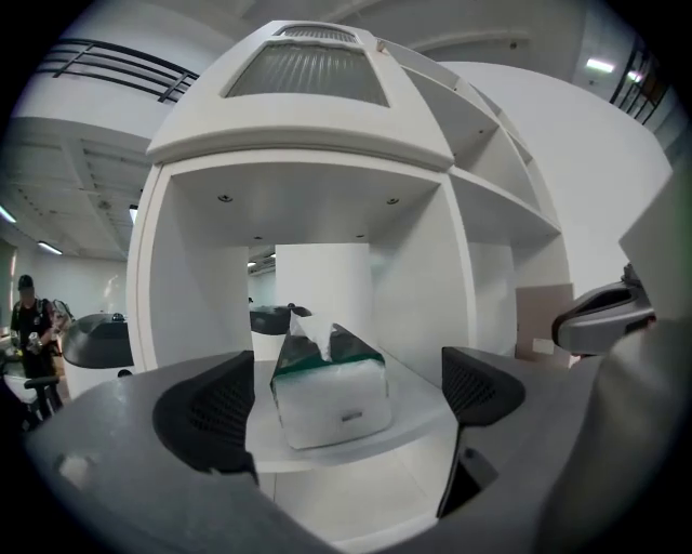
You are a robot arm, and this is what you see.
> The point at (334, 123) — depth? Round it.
10 cm
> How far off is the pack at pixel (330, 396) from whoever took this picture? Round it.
10 cm
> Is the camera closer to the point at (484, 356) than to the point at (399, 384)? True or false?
true
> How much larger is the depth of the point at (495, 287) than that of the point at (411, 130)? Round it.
45 cm
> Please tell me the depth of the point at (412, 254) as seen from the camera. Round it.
21 cm
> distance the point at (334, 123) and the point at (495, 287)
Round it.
84 cm
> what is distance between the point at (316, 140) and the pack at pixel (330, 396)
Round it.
20 cm
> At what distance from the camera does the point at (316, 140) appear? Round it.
11 cm
